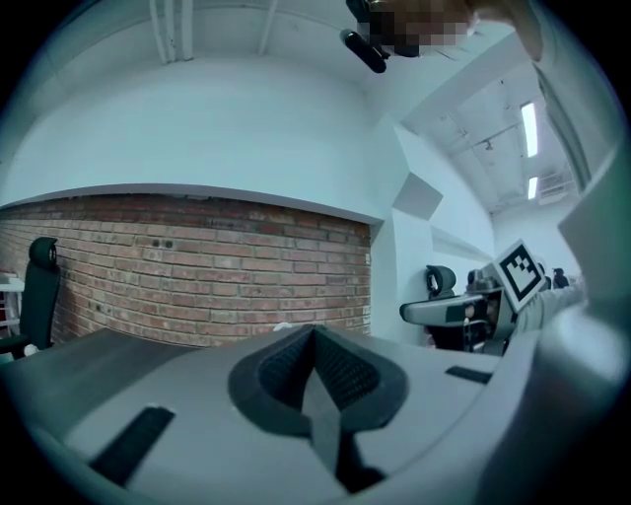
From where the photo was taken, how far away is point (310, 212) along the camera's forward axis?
2.453 feet

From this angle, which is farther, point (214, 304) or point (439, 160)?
point (439, 160)

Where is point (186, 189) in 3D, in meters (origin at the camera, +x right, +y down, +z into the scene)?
(-0.538, -0.262, 0.478)

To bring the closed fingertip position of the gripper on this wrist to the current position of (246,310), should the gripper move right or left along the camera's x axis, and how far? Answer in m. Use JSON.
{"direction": "left", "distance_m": 0.310}

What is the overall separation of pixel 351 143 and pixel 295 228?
0.666 m

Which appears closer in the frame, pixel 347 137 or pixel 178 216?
pixel 178 216

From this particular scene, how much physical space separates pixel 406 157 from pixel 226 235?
99.4 centimetres

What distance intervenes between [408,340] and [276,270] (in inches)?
31.42

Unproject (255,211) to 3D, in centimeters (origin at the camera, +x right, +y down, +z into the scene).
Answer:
(-28.9, -19.7, 67.3)

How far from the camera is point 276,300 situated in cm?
65.0

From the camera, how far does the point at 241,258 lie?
61.9 cm

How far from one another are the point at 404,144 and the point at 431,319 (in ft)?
3.191

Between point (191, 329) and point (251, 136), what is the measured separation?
918 mm

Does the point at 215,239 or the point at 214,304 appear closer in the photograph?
the point at 214,304

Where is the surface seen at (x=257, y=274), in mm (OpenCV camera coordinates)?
(-260, 100, 637)

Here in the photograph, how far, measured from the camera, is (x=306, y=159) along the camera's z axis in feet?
2.168

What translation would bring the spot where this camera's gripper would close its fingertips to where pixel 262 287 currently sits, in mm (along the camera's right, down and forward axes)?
(-246, 104, 526)

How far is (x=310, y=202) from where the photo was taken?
64.2cm

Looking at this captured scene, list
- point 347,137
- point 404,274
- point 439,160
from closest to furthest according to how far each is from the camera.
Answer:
1. point 404,274
2. point 347,137
3. point 439,160

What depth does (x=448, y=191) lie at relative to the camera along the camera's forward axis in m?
1.219

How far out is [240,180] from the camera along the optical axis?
0.529 m

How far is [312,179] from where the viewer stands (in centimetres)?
65.6

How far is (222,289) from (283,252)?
12.58 inches

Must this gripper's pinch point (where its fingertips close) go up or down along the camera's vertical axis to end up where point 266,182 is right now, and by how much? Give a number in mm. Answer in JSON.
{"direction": "up", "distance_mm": 343}

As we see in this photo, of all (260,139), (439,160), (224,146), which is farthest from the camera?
(439,160)

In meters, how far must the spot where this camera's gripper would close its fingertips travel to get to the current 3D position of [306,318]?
0.638

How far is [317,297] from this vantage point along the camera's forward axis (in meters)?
0.728
